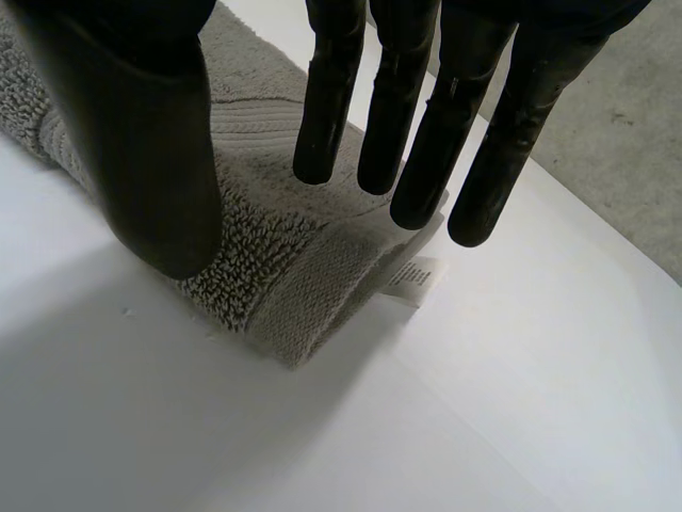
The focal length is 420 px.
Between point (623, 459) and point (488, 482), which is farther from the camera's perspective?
point (623, 459)

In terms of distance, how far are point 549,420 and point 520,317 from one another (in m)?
0.08

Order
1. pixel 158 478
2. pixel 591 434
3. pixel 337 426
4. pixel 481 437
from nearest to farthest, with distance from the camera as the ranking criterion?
1. pixel 158 478
2. pixel 337 426
3. pixel 481 437
4. pixel 591 434

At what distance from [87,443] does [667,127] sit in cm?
67.4

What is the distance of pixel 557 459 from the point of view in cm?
26.2

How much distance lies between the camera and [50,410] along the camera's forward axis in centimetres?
16.5

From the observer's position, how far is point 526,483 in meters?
0.24

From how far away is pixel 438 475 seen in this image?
220 millimetres

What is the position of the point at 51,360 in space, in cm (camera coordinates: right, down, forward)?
(-11.9, 4.5, 17.3)

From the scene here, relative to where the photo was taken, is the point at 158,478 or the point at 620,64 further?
the point at 620,64

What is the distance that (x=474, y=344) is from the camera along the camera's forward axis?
0.936 feet

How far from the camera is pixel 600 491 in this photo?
0.26 metres

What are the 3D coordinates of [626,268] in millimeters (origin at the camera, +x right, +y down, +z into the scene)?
(345, 19, 497)

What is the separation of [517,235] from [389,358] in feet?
0.72

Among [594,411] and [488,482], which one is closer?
[488,482]

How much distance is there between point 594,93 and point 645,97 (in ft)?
0.19

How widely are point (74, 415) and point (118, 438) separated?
0.066 ft

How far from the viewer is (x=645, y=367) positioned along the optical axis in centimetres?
36.8

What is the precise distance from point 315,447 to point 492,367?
0.14 meters

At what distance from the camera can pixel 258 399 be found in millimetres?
201

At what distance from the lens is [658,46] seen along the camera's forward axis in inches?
19.80

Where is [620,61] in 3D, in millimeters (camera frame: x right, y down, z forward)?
(357, -241, 524)

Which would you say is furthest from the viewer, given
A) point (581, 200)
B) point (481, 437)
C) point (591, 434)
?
point (581, 200)
